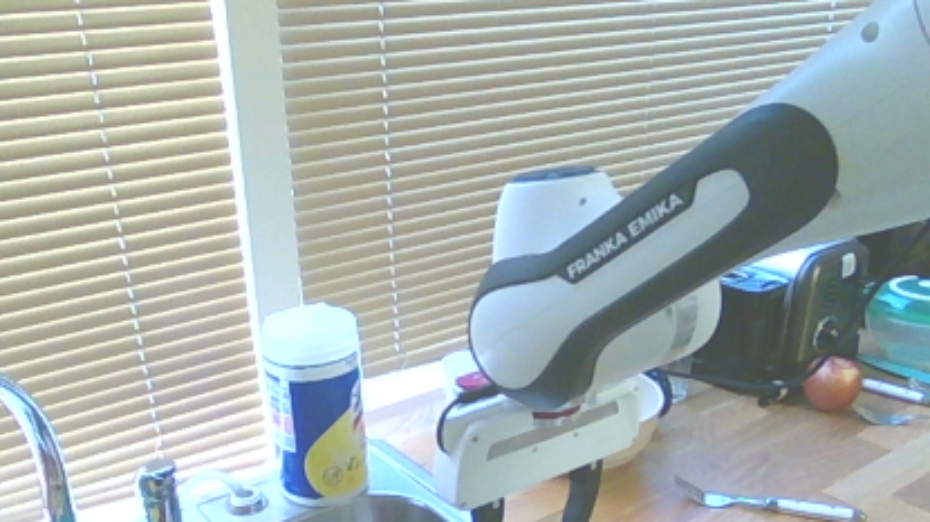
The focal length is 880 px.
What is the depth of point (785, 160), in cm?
40.7
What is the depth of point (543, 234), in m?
0.632
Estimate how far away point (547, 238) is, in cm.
63.2
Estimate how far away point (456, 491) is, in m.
0.690
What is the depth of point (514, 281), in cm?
54.1
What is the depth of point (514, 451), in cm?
70.8
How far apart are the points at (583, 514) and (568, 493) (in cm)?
2.2
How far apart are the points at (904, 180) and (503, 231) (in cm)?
29.1
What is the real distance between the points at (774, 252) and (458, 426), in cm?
29.4
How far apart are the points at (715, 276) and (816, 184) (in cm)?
6.9
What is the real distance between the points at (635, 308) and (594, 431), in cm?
28.5
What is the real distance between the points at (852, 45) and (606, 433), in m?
0.406
